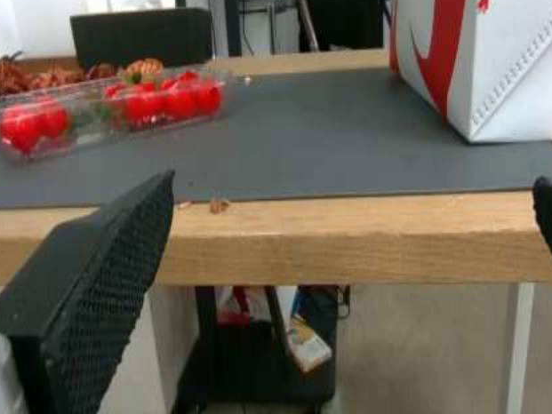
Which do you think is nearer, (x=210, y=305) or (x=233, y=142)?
(x=233, y=142)

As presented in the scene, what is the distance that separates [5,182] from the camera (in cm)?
32.2

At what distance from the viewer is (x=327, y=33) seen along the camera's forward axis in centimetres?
273.0

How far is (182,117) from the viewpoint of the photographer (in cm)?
40.9

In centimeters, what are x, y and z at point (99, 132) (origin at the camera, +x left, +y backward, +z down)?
(14.9, -37.9, -4.8)

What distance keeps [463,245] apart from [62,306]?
17.5 cm

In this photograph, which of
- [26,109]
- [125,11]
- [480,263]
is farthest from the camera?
[125,11]

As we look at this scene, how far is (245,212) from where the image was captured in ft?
0.794

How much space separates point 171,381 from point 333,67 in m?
0.858

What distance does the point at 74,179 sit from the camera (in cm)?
31.2

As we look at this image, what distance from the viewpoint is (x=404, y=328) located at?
1474 millimetres

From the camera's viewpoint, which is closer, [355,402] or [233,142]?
[233,142]

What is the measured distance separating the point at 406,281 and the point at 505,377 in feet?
2.800

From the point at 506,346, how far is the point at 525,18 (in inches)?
30.37

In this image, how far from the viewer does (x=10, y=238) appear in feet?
0.812

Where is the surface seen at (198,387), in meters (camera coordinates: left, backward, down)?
(0.209, -1.243, 0.372)

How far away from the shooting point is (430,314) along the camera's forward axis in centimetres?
151.3

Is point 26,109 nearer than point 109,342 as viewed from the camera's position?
No

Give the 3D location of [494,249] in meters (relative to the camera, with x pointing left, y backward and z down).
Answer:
(-0.104, -0.197, 0.015)

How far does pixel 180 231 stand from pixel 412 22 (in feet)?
0.861

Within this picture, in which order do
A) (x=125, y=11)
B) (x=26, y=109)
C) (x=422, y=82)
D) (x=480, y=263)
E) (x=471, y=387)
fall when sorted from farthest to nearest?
(x=471, y=387)
(x=125, y=11)
(x=422, y=82)
(x=26, y=109)
(x=480, y=263)

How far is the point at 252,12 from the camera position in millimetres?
1844

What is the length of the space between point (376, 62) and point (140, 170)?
437 mm
